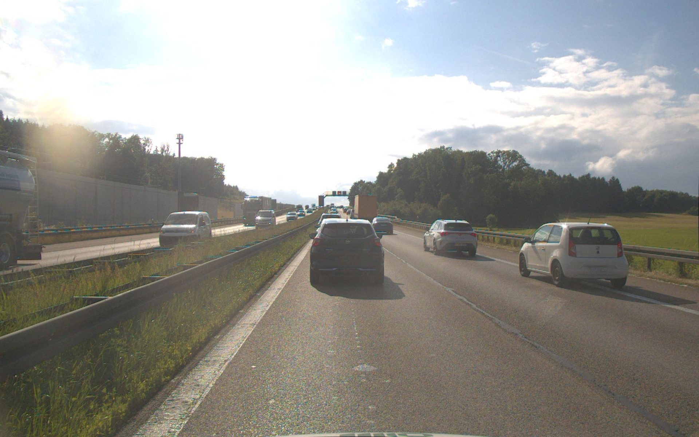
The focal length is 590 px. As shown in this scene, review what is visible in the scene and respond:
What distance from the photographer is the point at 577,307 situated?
34.4ft

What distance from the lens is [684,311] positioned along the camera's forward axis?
10.2m

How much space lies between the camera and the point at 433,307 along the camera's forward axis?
10.2 metres

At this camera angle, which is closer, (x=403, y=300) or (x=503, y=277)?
(x=403, y=300)

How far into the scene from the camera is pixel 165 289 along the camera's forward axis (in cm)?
743

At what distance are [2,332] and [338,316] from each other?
18.2 ft

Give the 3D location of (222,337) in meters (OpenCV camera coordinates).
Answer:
(-1.72, 1.51, 7.60)

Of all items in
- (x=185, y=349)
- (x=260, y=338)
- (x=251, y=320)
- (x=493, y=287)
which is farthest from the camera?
(x=493, y=287)

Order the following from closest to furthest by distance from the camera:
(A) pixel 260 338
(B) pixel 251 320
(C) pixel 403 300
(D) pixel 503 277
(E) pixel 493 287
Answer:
1. (A) pixel 260 338
2. (B) pixel 251 320
3. (C) pixel 403 300
4. (E) pixel 493 287
5. (D) pixel 503 277

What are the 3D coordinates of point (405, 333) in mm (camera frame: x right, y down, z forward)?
(668, 1502, 7814)

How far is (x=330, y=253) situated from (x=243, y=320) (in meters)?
4.73

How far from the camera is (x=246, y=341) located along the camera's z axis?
7.30 m

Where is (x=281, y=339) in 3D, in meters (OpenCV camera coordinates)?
(-0.92, 1.48, 7.35)

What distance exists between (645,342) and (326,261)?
7270 mm

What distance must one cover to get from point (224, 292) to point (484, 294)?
5.35 m

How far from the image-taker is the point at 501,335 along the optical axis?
7774mm

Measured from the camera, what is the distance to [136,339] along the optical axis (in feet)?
19.2

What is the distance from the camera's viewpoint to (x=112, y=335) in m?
5.90

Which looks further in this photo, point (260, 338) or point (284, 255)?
point (284, 255)

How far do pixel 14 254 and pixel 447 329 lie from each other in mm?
16688

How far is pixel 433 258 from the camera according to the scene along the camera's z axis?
22.8 metres

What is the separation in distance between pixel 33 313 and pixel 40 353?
60 cm
